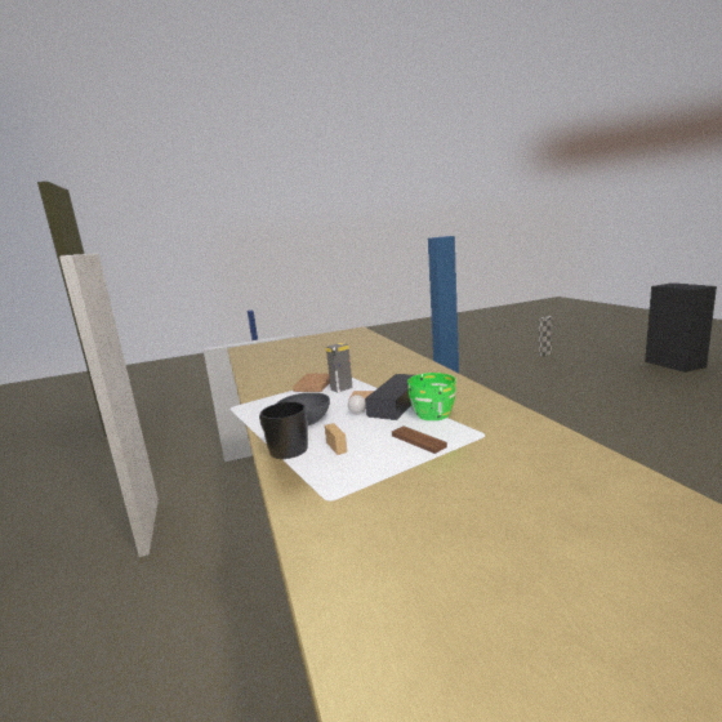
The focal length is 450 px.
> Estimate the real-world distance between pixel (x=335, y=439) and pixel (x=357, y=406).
About 16 centimetres
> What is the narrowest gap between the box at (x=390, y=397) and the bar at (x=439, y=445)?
About 5 centimetres
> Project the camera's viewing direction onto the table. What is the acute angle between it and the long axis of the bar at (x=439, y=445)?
About 38 degrees
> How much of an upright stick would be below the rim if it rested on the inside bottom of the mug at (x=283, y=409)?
About 7 centimetres
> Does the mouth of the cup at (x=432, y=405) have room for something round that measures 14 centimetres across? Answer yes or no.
No
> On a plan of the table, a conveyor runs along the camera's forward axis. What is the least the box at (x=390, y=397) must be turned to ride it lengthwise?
About 28 degrees
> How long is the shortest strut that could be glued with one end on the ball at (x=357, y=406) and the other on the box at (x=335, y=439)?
About 11 centimetres
